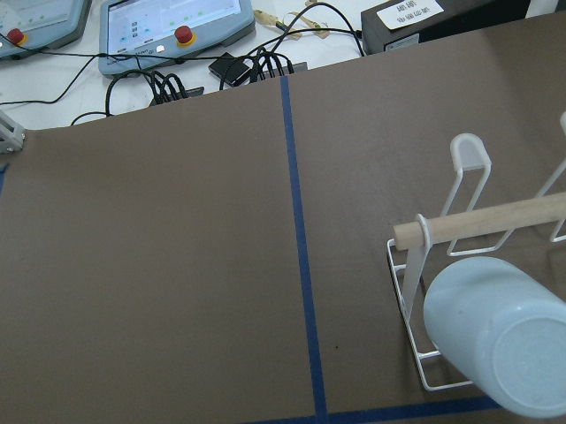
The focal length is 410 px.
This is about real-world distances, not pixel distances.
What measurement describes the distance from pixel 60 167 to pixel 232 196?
0.253 metres

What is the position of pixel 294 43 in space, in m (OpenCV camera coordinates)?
(0.017, -0.284, 0.696)

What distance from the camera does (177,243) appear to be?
45.0cm

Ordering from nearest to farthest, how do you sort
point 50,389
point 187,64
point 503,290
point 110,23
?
point 503,290 < point 50,389 < point 187,64 < point 110,23

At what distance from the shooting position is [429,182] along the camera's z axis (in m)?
0.417

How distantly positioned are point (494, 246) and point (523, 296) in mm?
180

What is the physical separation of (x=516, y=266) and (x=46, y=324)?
1.554ft

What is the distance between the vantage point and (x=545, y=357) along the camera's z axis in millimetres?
186

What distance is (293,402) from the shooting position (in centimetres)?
35.2

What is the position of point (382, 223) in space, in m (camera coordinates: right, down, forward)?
(0.098, 0.012, 0.408)

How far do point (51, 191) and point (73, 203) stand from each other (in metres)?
0.045

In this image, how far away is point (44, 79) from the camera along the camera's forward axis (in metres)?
0.810

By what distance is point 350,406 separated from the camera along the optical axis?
340mm

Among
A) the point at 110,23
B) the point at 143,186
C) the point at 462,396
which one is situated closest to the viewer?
the point at 462,396

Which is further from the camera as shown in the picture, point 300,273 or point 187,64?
point 187,64

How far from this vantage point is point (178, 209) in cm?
46.9

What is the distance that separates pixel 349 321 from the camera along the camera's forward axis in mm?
372

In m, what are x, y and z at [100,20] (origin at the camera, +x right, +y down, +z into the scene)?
(-0.362, -0.375, 0.804)

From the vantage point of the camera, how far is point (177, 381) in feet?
1.251

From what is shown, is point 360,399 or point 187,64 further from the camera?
point 187,64

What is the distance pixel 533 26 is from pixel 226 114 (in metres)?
0.379

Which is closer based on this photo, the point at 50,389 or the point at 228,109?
the point at 50,389

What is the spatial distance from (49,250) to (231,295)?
0.239m
